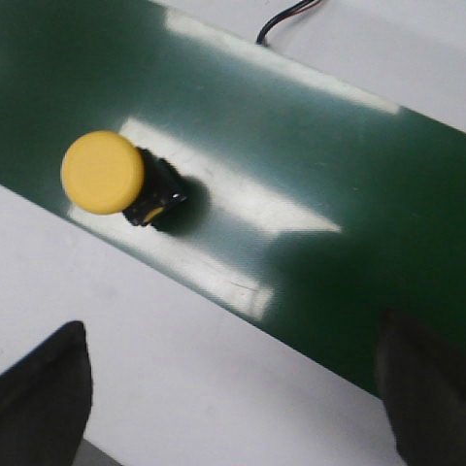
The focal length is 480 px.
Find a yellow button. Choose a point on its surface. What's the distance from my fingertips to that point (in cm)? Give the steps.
Where the fingertips would meet: at (240, 353), depth ≈ 11.7 cm
Yellow button: at (102, 170), depth ≈ 19.7 cm
Ahead = object depth - fingertip depth = 19.7 - 11.7 = 8.0 cm
Right of the fingertips ≈ -5.5 cm
Down from the fingertips ≈ -5.3 cm
Straight-line distance = √(ahead² + right² + down²) = √(8.0² + (-5.5)² + (-5.3)²) = 11.1 cm
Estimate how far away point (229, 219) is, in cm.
27.4
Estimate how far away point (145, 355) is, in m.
0.351
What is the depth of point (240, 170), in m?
0.274
